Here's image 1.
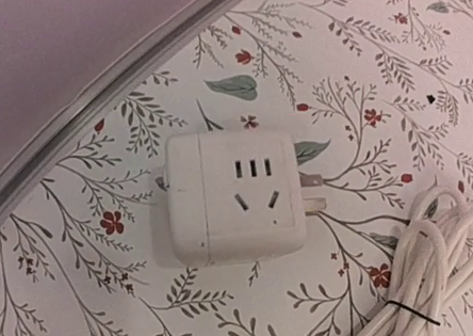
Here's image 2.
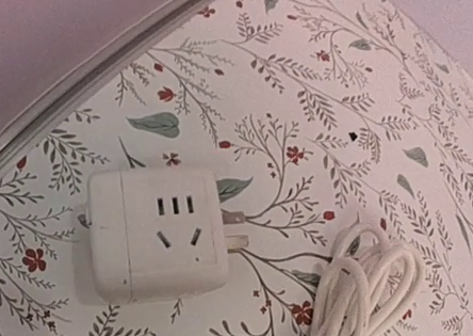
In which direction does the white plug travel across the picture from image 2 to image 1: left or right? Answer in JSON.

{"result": "right"}

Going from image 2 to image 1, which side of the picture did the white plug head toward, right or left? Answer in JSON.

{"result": "right"}

